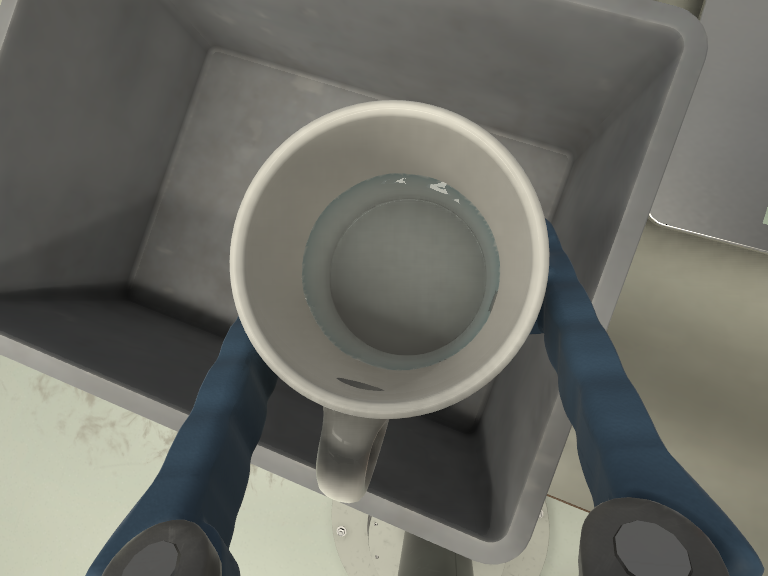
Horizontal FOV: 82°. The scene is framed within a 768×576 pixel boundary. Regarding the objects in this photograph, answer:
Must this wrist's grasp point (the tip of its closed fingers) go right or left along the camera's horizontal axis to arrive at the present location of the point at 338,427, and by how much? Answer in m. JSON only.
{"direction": "left", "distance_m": 0.021}

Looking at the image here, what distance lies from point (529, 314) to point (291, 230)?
7.9cm

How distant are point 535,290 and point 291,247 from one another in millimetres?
80

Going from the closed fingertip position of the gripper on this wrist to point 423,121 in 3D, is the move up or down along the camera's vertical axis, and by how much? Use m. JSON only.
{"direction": "up", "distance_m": 0.033}

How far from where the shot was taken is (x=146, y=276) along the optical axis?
445mm

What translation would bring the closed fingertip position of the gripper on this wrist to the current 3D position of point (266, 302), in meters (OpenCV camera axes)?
(-0.042, 0.013, -0.053)

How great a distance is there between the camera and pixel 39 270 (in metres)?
0.346

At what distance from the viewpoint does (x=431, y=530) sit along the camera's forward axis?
8.96 inches

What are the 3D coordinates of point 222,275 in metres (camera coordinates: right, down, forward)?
(-0.160, -0.012, 0.434)

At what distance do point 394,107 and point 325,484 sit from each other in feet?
0.336

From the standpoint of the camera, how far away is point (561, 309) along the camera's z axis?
11.7cm

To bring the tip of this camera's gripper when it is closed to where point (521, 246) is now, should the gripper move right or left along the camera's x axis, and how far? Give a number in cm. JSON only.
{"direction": "right", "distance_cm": 2.8}

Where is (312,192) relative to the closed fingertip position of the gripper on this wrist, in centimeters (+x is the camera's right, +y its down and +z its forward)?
(-3.1, -2.1, -3.7)

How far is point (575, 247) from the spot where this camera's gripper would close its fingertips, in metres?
0.159

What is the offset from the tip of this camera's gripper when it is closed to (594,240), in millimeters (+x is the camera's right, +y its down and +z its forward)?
(111, -18, 74)

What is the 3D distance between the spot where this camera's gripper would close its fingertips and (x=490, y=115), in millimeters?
260

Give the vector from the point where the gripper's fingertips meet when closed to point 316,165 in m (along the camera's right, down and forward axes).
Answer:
(-0.028, -0.026, -0.049)

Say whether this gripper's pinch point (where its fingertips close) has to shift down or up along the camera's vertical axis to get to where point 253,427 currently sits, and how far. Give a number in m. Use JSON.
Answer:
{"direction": "down", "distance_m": 0.047}

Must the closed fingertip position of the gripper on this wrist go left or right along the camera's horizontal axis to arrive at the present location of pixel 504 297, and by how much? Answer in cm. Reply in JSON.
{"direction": "right", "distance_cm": 2.9}

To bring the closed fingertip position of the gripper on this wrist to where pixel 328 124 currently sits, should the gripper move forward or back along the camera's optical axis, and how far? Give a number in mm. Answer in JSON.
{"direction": "back", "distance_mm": 65}
